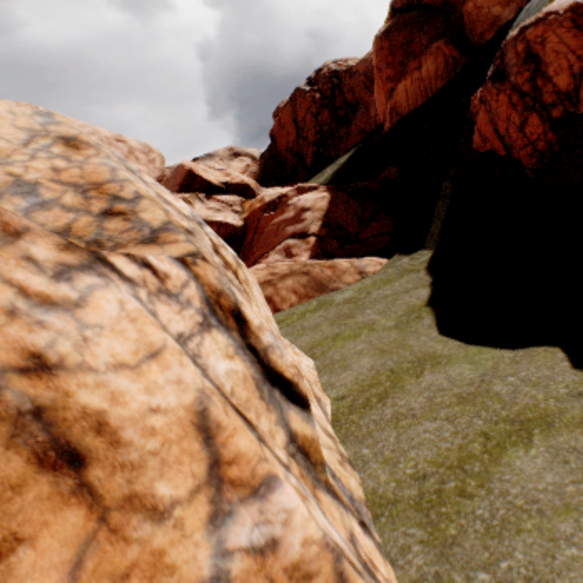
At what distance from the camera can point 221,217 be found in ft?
91.7

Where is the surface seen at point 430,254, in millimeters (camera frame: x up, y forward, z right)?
(1349, 18078, 4847)

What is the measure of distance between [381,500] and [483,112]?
47.6 feet

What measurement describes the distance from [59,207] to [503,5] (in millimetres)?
25732

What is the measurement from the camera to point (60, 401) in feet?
14.1

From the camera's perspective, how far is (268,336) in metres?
7.12

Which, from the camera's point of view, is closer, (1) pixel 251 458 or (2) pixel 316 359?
(1) pixel 251 458

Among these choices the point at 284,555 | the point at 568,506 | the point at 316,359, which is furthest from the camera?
the point at 316,359

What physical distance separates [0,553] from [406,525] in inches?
195

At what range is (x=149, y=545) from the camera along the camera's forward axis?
4106mm

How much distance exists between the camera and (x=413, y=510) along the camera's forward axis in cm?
735

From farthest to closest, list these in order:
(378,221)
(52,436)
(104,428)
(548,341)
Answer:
(378,221) → (548,341) → (104,428) → (52,436)

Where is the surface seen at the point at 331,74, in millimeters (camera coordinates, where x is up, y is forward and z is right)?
(21841, 50849, 4103)

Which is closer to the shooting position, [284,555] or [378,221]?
[284,555]

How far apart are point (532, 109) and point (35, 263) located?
1473cm

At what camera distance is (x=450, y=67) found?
1119 inches

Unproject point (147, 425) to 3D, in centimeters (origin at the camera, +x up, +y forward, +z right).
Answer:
(-105, 469, -115)

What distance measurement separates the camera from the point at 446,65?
28.5 metres

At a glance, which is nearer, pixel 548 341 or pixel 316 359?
pixel 548 341

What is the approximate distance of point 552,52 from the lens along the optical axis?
1425cm

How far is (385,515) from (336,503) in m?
1.34

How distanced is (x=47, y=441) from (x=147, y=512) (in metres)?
0.88

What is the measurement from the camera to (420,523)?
7.09 metres
